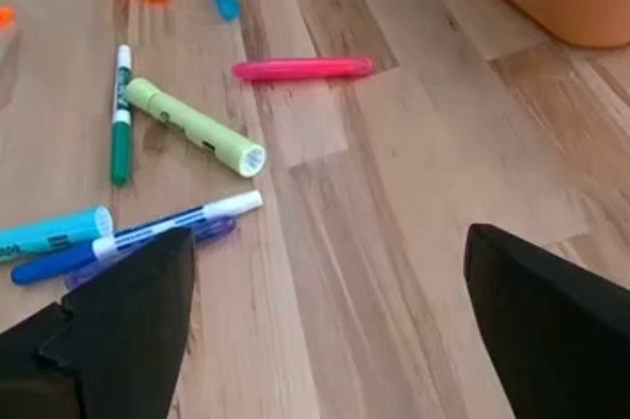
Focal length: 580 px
**Question:** To get the teal marker at (36,238) to the horizontal middle of the wrist-camera image, which way does it need to be moved sideways?
**Answer:** Right

**Question:** Which way along the left-right axis of the frame is the hand from the blue marker at (61,263)?
**Answer:** Right

**Question:** fingertips short of the blue marker at (61,263) after moving the gripper 0.4 meters forward?
**Answer:** No

